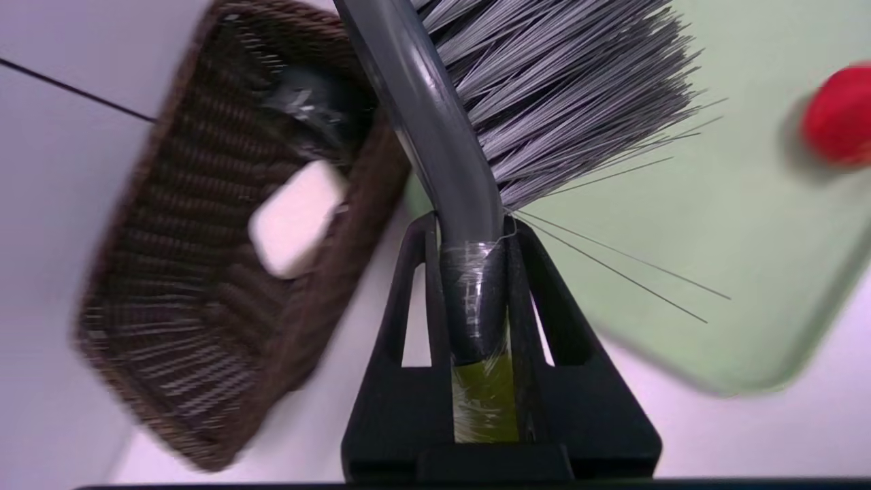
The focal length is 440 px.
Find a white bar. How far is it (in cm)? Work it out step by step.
Location: (296, 218)
Edge pixels: (260, 259), (341, 182)
Size in the image = √((341 - 260)² + (259 - 182)²) = 112 px
Actual size ≈ 9.1 cm
Depth = focal length · actual size / size in the image = 440 · 9.1 / 112 = 35.8 cm
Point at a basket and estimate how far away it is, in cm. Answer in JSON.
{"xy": [197, 327], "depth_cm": 38.5}
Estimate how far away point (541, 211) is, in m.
0.302
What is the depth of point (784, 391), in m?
0.234
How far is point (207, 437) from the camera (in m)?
0.281
